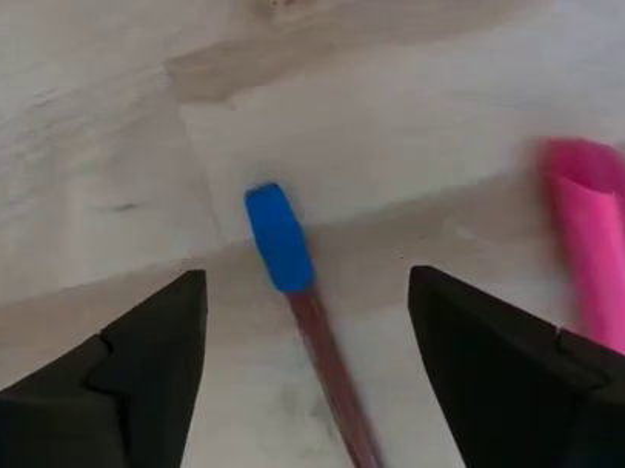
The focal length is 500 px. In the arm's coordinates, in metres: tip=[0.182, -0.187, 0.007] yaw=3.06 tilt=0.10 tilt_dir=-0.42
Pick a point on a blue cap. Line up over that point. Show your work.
Blue cap: pixel (279, 236)
Going straight down, the gripper lands at: (306, 234)
Offset right in the image ≈ -0.007 m
Offset up in the image ≈ -0.001 m
Image right, in the arm's axes = (cos(yaw), sin(yaw)) = (cos(3.06), sin(3.06)) = (-0.997, 0.082)
Image up, in the arm's axes = (-sin(yaw), cos(yaw)) = (-0.082, -0.997)
Move = offset right · image right + offset up · image up = -0.007 · (-0.997, 0.082) + (-0.001) · (-0.082, -0.997) = (0.007, 0.000) m
New position = tip + move = (0.182, -0.187) + (0.007, 0.000) = (0.189, -0.187) m
Distance to move = √(0.007² + 0.000²) = 0.007 m
Lined up before moving (within 0.02 m)? 0.007 < 0.02, so yes
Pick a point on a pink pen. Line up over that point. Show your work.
Pink pen: pixel (602, 236)
Going straight down, the gripper lands at: (306, 234)
Offset right in the image ≈ 0.074 m
Offset up in the image ≈ 0.004 m
Image right, in the arm's axes = (cos(yaw), sin(yaw)) = (cos(3.06), sin(3.06)) = (-0.997, 0.082)
Image up, in the arm's axes = (-sin(yaw), cos(yaw)) = (-0.082, -0.997)
Move = offset right · image right + offset up · image up = 0.074 · (-0.997, 0.082) + 0.004 · (-0.082, -0.997) = (-0.074, 0.002) m
New position = tip + move = (0.182, -0.187) + (-0.074, 0.002) = (0.108, -0.185) m
Distance to move = √((-0.074)² + 0.002²) = 0.074 m
Lined up before moving (within 0.02 m)? 0.074 ≥ 0.02, so no
